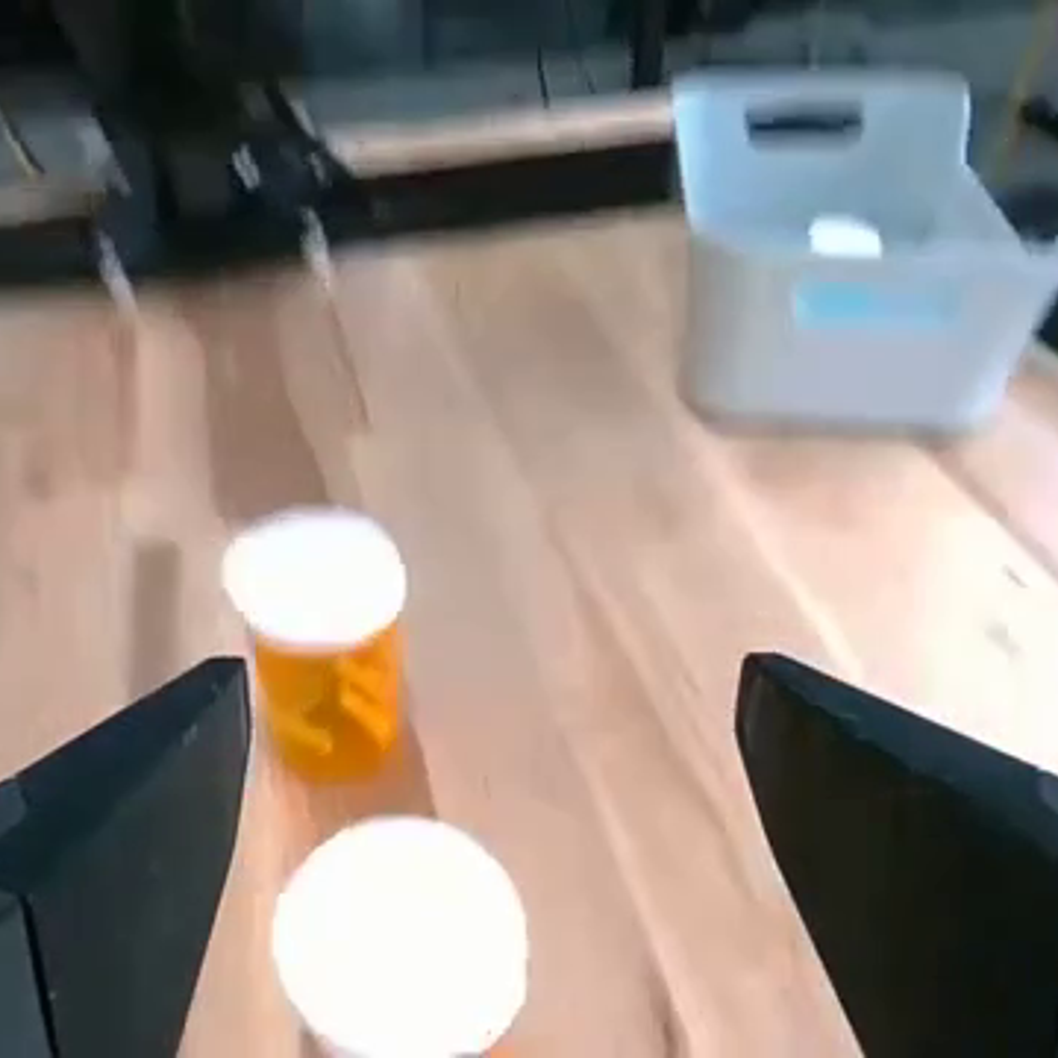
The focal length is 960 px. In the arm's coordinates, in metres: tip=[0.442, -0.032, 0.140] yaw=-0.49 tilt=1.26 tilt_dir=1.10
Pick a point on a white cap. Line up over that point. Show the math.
White cap: at (401, 921)
Where the gripper would land: (507, 1024)
Error right in the image ≈ -0.018 m
Error up in the image ≈ 0.017 m
Image right, in the arm's axes = (cos(yaw), sin(yaw)) = (cos(-0.49), sin(-0.49)) = (0.882, -0.471)
Image up, in the arm's axes = (-sin(yaw), cos(yaw)) = (0.471, 0.882)
Move = error right · image right + error up · image up = -0.018 · (0.882, -0.471) + 0.017 · (0.471, 0.882) = (-0.008, 0.023) m
New position = tip + move = (0.442, -0.032) + (-0.008, 0.023) = (0.434, -0.009) m
Length of the move = √((-0.008)² + 0.023²) = 0.024 m
Lined up before moving (within 0.02 m)? 0.024 ≥ 0.02, so no
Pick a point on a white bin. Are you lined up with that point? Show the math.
White bin: at (839, 339)
Where the gripper would land: (507, 1024)
Error right in the image ≈ 0.142 m
Error up in the image ≈ 0.252 m
Image right, in the arm's axes = (cos(yaw), sin(yaw)) = (cos(-0.49), sin(-0.49)) = (0.882, -0.471)
Image up, in the arm's axes = (-sin(yaw), cos(yaw)) = (0.471, 0.882)
Move = error right · image right + error up · image up = 0.142 · (0.882, -0.471) + 0.252 · (0.471, 0.882) = (0.244, 0.155) m
New position = tip + move = (0.442, -0.032) + (0.244, 0.155) = (0.686, 0.123) m
Length of the move = √(0.244² + 0.155²) = 0.289 m
Lined up (within 0.02 m)? 0.289 ≥ 0.02, so no
